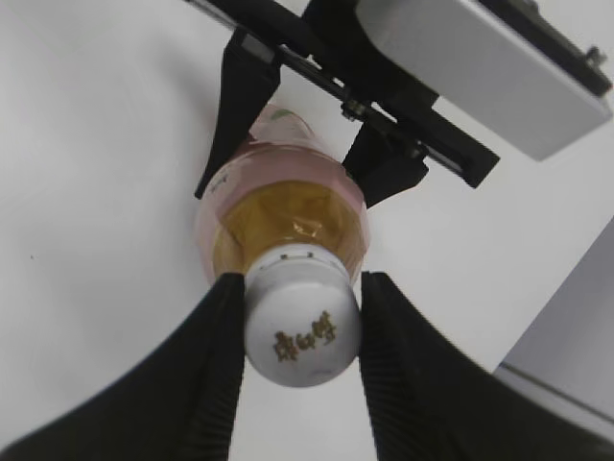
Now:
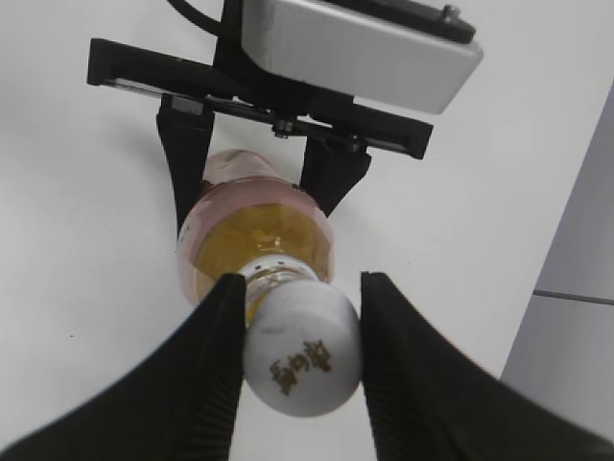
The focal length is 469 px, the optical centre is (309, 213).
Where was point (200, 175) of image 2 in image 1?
[249, 126]
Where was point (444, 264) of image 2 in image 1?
[445, 303]
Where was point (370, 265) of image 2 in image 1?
hidden
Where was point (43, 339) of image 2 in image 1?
[8, 256]
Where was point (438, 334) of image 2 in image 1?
on the gripper
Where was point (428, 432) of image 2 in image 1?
on the gripper
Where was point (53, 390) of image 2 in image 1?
[1, 315]
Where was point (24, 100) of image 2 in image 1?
out of view
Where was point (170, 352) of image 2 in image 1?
on the gripper
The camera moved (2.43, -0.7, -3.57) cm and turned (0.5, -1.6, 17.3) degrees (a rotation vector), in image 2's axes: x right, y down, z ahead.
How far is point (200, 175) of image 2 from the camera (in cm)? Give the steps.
In image 1: (249, 126)
Lens distortion: small
Without the rotation = (249, 126) rotated by (-0.5, 1.6, -17.3) degrees = (240, 150)
Shift in x = 240 - 200 = 40 px
Pixels from centre = 240 - 309 = -69 px
Depth = (focal length * move right - pixels from centre * move ahead) / shift = (469 * 2.43 - (-69) * (-3.57)) / 40 = (1139.67 - 246.33) / 40 = 893.34 / 40 = 22.3 cm
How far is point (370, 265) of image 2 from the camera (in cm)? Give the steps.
In image 1: hidden, so can't triangulate
Depth ≈ 43.8 cm
